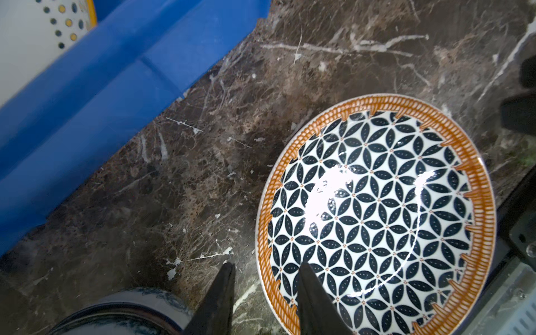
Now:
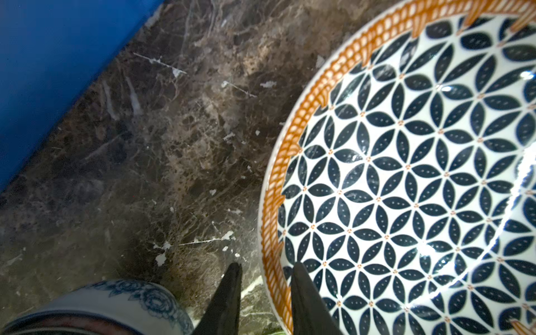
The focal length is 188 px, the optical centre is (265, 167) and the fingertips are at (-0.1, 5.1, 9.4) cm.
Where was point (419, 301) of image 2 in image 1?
[372, 295]
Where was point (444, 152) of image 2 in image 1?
[375, 185]
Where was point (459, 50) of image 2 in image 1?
[372, 125]
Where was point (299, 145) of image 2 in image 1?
[281, 181]
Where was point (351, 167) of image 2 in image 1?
[316, 195]
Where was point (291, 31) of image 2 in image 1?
[274, 107]
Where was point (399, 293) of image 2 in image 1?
[357, 290]
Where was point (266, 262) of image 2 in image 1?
[261, 261]
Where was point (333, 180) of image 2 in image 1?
[304, 205]
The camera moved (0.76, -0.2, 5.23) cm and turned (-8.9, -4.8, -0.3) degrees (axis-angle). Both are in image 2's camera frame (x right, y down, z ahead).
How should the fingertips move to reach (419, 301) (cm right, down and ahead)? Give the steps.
Same point in image 1: (372, 295)
Lens distortion: small
With the camera's turn undone = (372, 295) rotated by (8.9, 4.8, 0.3) degrees = (383, 262)
Disparity in y = 262 - 301 = -39 px
Pixels from centre = 262 - 167 = 95 px
Depth = (focal length * move down - pixels from centre * move ahead) / disparity = (188 * (-0.2) - 95 * 5.23) / (-39) = (-37.6 - 496.85) / (-39) = -534.45 / (-39) = 13.7 cm
Right of the camera: about 11.2 cm
Down from the camera: about 9.1 cm
From the fingertips = (right, down, depth) - fingertips = (11.2, 9.1, 13.7) - (-0.1, 5.1, 9.4) = (11.3, 4.0, 4.3) cm
Between the fingers? no
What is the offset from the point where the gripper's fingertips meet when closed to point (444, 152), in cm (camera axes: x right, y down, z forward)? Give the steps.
Same point in image 1: (375, 185)
Lens distortion: small
With the camera's turn undone = (375, 185) rotated by (8.9, 4.8, 0.3) degrees = (397, 157)
Disparity in x = 397 - 444 = -47 px
Pixels from centre = 397 - 265 = 132 px
Depth = (focal length * move right - pixels from centre * move ahead) / disparity = (188 * 0.76 - 132 * 5.23) / (-47) = (142.88 - 690.36) / (-47) = -547.48 / (-47) = 11.6 cm
Right of the camera = (x - centre x) * depth / focal length = (444 - 265) * 11.6 / 188 = 11.0 cm
Down from the camera = (y - centre y) * depth / focal length = (152 - 167) * 11.6 / 188 = -0.9 cm
From the fingertips = (right, down, depth) - fingertips = (11.0, -0.9, 11.6) - (-0.1, 5.1, 9.4) = (11.1, -6.0, 2.2) cm
Between the fingers? no
